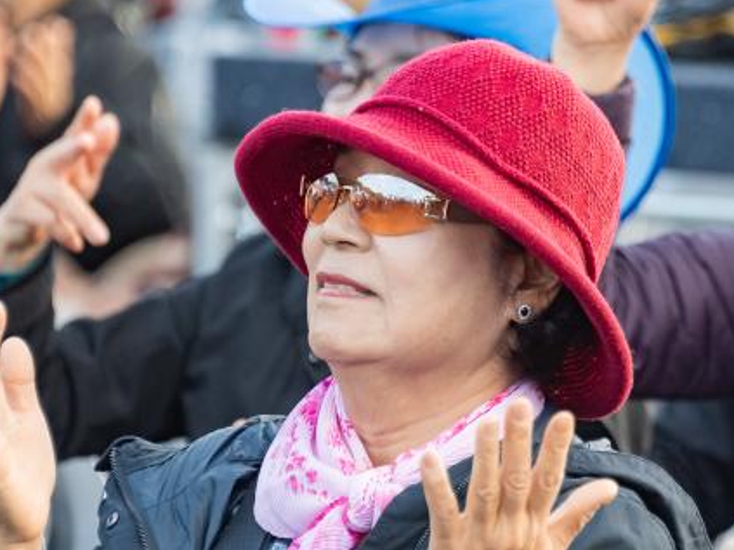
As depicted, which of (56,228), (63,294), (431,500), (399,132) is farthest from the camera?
(63,294)

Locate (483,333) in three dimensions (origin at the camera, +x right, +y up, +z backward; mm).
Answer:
(140, -71, -5498)

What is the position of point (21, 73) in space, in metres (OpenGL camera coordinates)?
(-0.81, 0.47, -10.75)

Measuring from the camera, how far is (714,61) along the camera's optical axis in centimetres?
1195

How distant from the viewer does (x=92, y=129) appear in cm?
735

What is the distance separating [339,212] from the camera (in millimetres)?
5478

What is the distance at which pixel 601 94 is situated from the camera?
22.6 ft

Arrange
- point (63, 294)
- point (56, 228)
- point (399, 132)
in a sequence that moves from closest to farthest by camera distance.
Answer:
1. point (399, 132)
2. point (56, 228)
3. point (63, 294)

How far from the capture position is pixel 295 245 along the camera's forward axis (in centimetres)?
615

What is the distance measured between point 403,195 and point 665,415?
2788mm

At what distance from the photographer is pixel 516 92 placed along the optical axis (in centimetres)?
539

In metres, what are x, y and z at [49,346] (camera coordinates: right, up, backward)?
(-0.54, -0.12, -7.79)

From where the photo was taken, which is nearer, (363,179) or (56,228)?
(363,179)

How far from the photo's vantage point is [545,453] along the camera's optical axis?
4.44 m

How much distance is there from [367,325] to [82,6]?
20.2 ft

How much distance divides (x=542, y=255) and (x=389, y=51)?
7.92 ft

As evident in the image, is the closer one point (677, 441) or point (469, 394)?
point (469, 394)

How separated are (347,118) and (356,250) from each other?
157 millimetres

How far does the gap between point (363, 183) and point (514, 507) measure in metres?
1.03

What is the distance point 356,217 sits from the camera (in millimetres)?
5438

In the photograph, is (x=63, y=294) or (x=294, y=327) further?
(x=63, y=294)

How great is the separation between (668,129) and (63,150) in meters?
1.00

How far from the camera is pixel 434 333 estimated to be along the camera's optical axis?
5.41m
